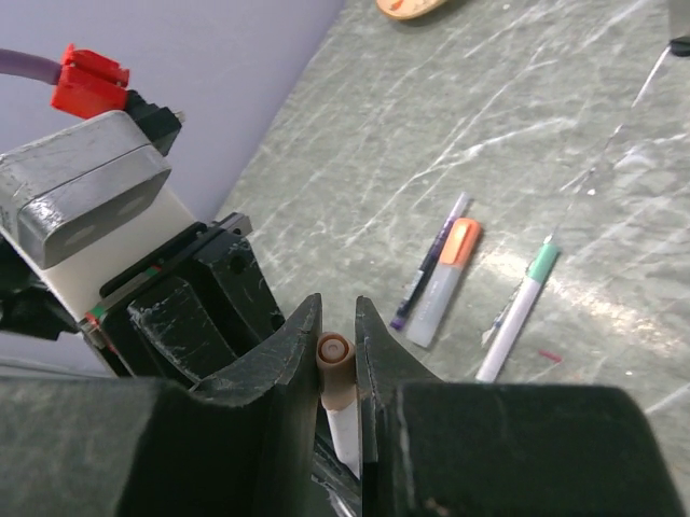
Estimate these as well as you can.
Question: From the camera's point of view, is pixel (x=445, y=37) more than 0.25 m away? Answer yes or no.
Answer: Yes.

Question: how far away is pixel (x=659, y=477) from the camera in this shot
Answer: Approx. 0.030 m.

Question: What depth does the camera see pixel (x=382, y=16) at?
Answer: Approx. 0.602 m.

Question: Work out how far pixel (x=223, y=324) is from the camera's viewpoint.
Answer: Approx. 0.170 m.

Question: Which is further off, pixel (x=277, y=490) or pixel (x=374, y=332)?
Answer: Pixel (x=374, y=332).

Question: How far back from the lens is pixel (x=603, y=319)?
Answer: Approx. 0.288 m.

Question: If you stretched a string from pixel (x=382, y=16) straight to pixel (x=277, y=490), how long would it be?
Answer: Approx. 0.658 m.

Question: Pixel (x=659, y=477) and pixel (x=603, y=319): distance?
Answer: Approx. 0.300 m.

